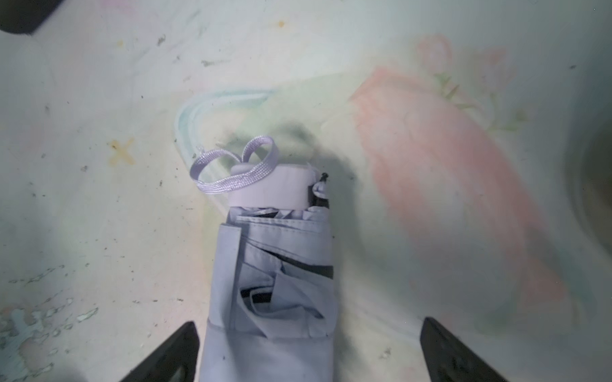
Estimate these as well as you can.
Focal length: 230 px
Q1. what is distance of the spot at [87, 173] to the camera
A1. 0.166 m

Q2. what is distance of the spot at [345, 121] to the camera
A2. 0.156 m

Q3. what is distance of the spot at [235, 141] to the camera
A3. 0.161 m

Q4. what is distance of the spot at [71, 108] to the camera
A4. 0.176 m

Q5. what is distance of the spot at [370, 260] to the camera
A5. 0.141 m

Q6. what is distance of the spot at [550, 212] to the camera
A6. 0.137 m

